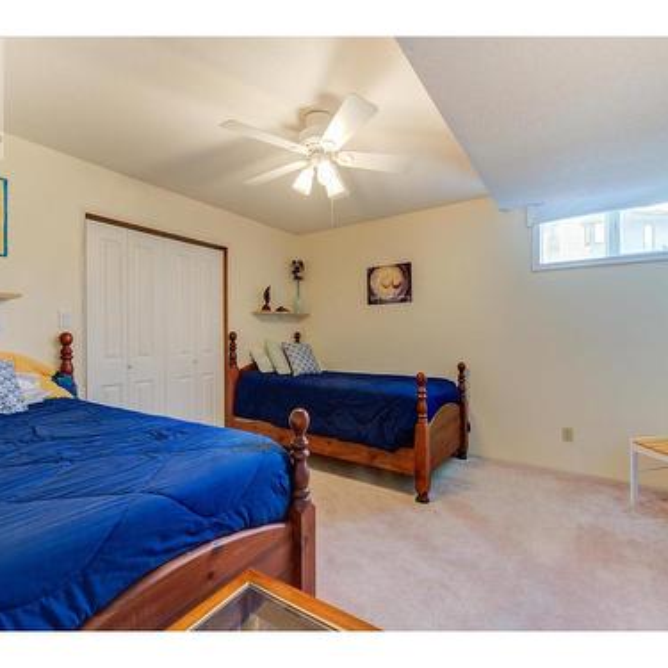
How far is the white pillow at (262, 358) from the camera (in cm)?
377.7
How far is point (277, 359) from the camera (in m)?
3.79
